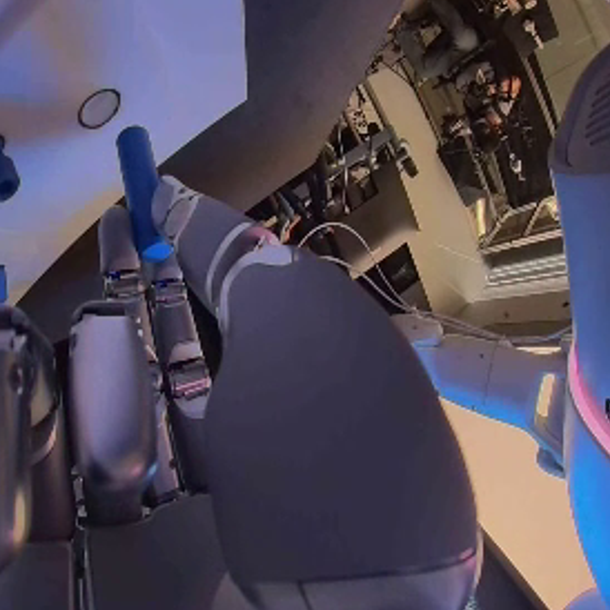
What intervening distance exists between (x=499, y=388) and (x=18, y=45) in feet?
1.710

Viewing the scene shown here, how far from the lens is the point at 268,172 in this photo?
0.476 metres

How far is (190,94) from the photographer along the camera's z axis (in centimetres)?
15.6

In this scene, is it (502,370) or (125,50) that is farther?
(502,370)

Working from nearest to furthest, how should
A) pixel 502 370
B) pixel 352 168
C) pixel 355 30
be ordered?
1. pixel 355 30
2. pixel 502 370
3. pixel 352 168

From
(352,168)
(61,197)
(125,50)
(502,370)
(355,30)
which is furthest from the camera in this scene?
(352,168)

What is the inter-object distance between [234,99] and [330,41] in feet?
0.305

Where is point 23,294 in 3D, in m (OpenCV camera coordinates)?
(-0.235, -0.009, 0.179)

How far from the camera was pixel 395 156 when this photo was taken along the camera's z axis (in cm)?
149.2

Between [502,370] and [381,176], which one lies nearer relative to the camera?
[502,370]

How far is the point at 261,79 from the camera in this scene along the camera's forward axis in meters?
0.205

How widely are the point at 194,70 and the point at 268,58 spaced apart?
0.223 ft

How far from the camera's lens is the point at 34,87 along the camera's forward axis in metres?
0.067

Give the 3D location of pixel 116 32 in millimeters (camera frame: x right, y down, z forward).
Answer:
(-65, -85, 81)

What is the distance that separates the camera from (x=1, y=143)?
0.067 meters

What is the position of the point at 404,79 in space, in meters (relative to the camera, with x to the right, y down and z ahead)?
(1.144, -1.912, 2.883)

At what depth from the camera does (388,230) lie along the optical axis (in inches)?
60.36

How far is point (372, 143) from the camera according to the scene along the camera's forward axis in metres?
1.429

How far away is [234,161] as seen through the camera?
0.324m

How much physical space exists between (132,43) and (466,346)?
0.494m

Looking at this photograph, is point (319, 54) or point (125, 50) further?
point (319, 54)

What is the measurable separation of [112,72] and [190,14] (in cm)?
4.0
